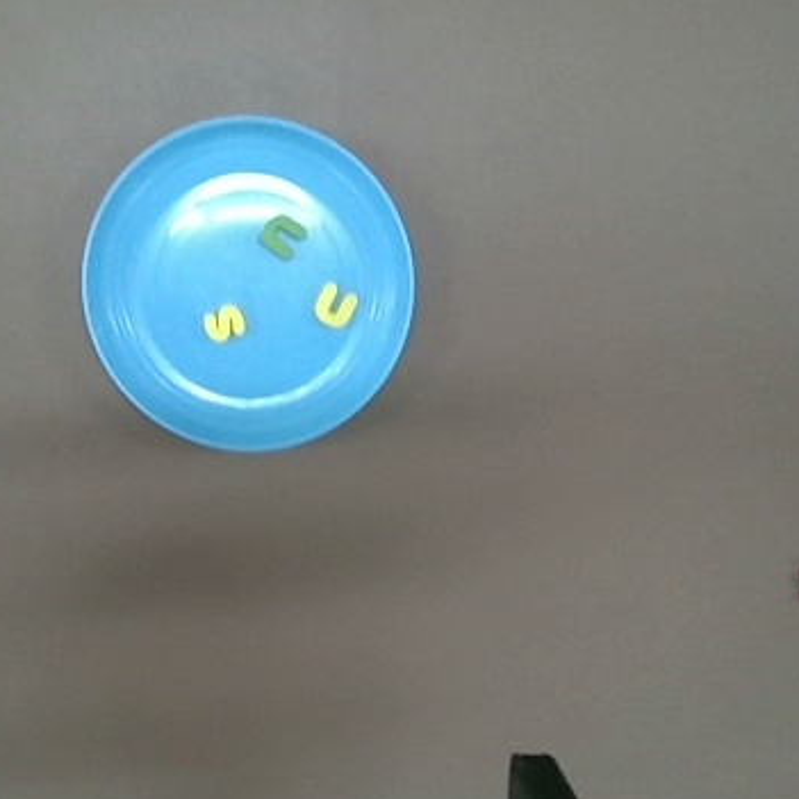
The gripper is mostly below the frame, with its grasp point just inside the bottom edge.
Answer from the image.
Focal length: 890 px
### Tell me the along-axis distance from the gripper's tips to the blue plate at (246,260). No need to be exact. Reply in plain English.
Only counting the approach direction, the blue plate at (246,260) is forward of the fingertip plane by 0.39 meters.

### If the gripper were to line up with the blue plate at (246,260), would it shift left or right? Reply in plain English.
With the gripper as reference, the blue plate at (246,260) sits to the left.

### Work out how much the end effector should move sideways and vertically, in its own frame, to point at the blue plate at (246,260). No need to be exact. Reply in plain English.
The alignment correction needed for the blue plate at (246,260) in gripper coordinates is 0.03 meters to the left and 0.14 meters up.

